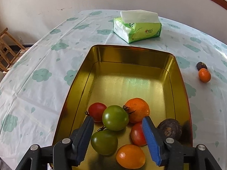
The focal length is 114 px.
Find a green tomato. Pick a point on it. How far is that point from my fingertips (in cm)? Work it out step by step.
Where the fingertips would meet: at (117, 119), depth ≈ 13.1 cm
Green tomato: at (115, 118), depth ≈ 14.1 cm
Ahead = object depth - fingertip depth = 14.1 - 13.1 = 1.0 cm
Right of the fingertips ≈ -0.3 cm
Down from the fingertips ≈ 0.1 cm
Straight-line distance = √(ahead² + right² + down²) = √(1.0² + (-0.3)² + 0.1²) = 1.0 cm
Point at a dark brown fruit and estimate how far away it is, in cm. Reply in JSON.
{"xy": [170, 128], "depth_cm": 14.5}
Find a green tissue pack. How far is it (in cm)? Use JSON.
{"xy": [137, 26], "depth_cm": 28.2}
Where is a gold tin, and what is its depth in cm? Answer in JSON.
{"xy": [131, 56], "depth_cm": 23.6}
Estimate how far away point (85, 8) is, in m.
0.74
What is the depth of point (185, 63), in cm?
27.1
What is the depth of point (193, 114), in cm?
18.7
